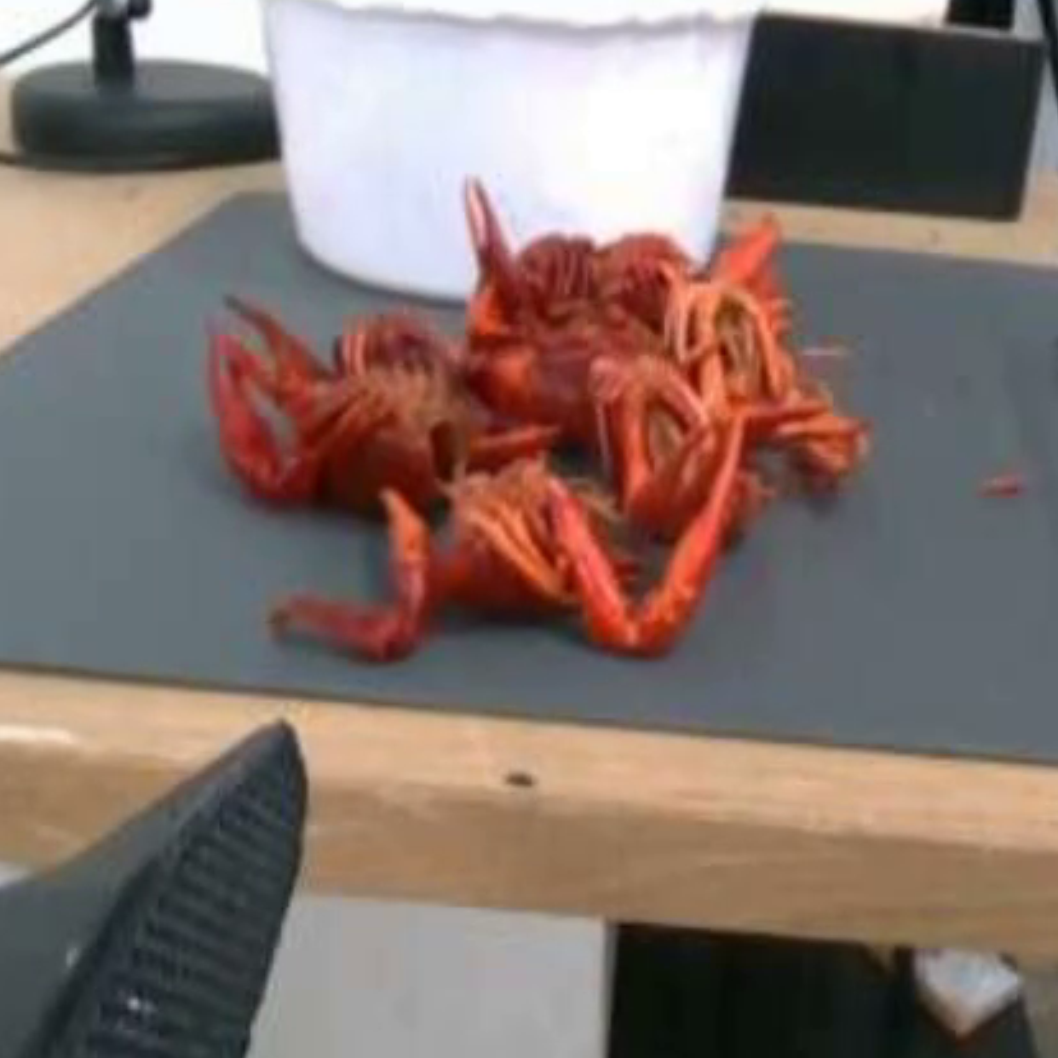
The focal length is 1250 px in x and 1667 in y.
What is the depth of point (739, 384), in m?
0.417
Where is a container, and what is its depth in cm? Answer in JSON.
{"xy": [578, 85], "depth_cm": 46.9}
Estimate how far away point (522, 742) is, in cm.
26.7
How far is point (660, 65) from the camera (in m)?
0.483
